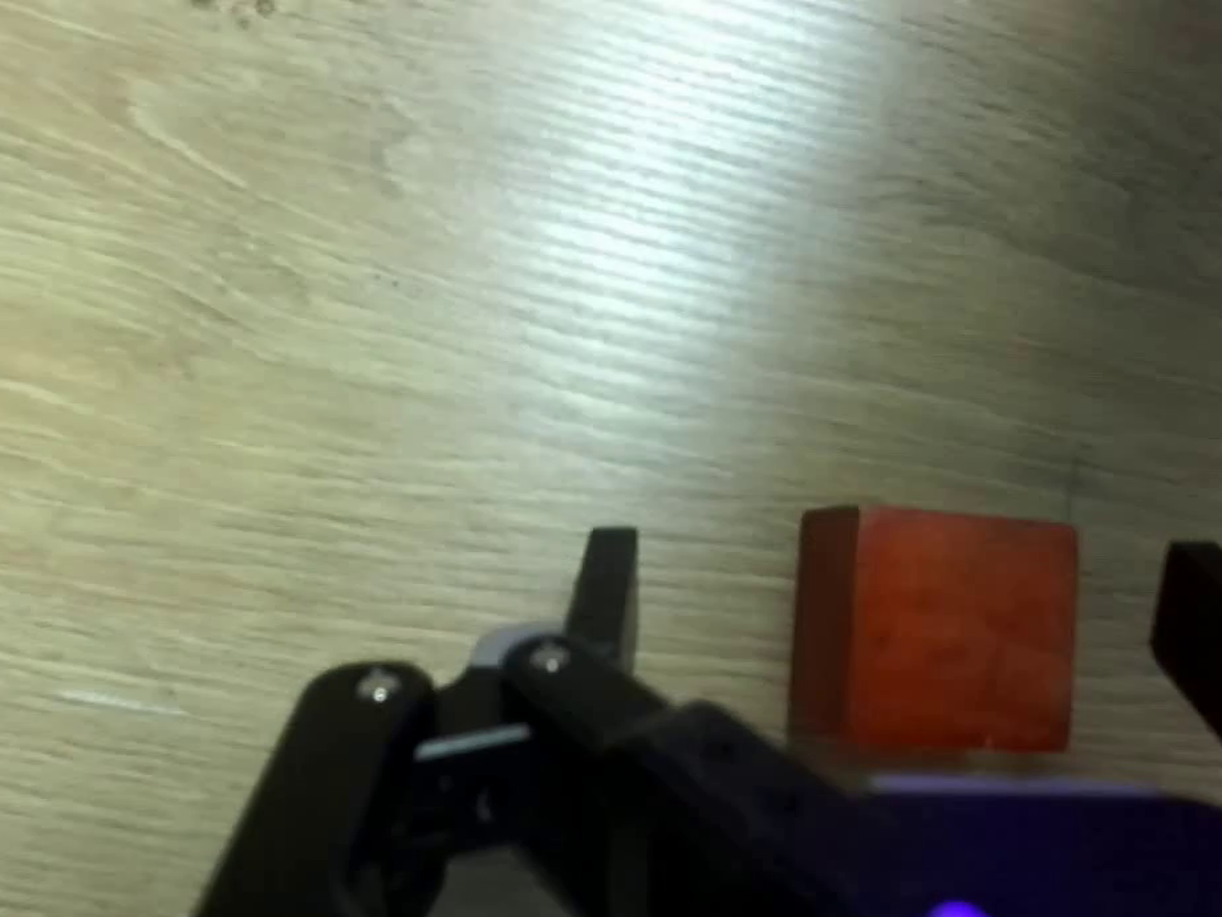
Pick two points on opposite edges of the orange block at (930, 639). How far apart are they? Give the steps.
True size ≈ 5.2 cm
Opposite edges: (794, 633), (1075, 647)
Size in the image = √((1075 − 794)² + (647 − 633)²) = 281 px
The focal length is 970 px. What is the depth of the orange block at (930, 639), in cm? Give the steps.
Distance = focal length × true size ÷ size in the image = 970 × 5.2 ÷ 281 = 18.0 cm
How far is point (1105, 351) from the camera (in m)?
0.22
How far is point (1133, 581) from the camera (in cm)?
21.2
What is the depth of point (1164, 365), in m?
0.22
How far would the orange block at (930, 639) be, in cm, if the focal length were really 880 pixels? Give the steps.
Distance = focal length × true size ÷ size in the image = 880 × 5.2 ÷ 281 = 16.3 cm
